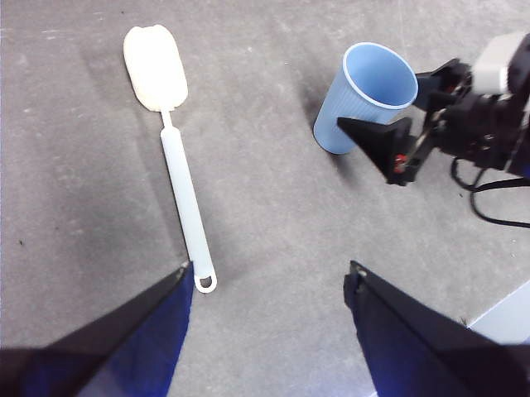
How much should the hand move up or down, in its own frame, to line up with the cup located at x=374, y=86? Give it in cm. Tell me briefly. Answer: It's 4.2 cm up in the gripper's frame.
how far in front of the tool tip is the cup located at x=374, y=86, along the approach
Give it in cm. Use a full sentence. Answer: To be level with the cup located at x=374, y=86, the gripper must still advance 32.8 cm.
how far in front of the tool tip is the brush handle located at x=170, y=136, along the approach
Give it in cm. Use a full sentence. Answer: To be level with the brush handle located at x=170, y=136, the gripper must still advance 26.0 cm.
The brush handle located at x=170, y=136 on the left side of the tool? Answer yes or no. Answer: yes
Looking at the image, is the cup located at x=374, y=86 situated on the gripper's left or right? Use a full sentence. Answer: For alignment with the cup located at x=374, y=86, the direction of travel is right.
